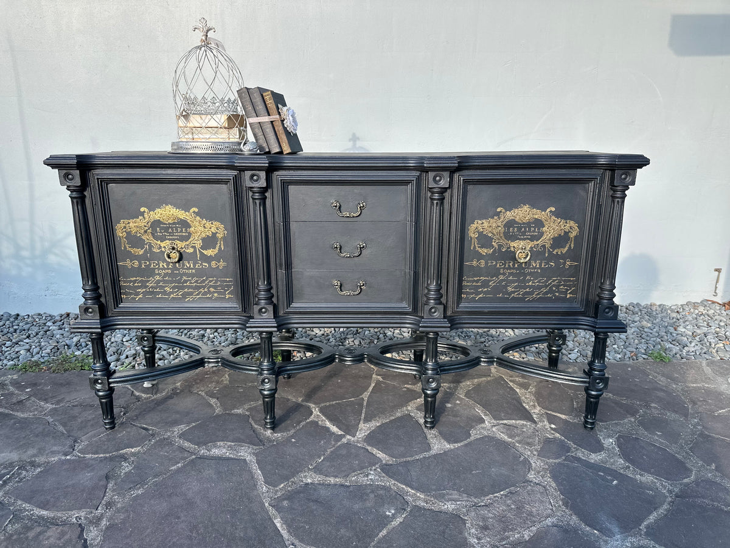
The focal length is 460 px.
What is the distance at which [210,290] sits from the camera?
2350 millimetres

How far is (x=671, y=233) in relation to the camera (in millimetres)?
4273

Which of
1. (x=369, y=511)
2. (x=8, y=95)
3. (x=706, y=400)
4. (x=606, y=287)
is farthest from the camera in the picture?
(x=8, y=95)

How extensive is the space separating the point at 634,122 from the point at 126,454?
4.60 m

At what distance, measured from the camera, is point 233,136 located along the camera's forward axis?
2412mm

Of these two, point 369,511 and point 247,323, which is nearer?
point 369,511

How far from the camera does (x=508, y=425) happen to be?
2592mm

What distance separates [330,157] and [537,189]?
1.02 metres

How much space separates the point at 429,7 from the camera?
3.75m

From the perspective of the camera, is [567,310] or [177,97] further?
[177,97]

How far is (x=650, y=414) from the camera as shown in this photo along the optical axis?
2713 mm

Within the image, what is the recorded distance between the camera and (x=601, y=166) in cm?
217

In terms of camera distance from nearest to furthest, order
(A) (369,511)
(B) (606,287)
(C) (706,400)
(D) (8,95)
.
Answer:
(A) (369,511)
(B) (606,287)
(C) (706,400)
(D) (8,95)

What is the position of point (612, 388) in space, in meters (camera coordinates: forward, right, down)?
(3.03, 1.64, 0.76)

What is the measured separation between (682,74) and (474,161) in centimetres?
315

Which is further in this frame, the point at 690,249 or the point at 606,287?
the point at 690,249

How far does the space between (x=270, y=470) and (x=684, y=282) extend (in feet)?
13.9

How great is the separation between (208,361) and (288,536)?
1.27 metres

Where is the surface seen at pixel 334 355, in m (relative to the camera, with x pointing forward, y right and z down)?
(2.81, -0.19, 0.50)

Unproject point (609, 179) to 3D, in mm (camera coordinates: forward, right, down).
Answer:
(2199, 1177, -456)

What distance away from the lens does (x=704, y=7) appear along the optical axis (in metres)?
3.89

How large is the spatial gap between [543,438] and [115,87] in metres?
4.22

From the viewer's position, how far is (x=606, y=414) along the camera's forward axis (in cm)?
271
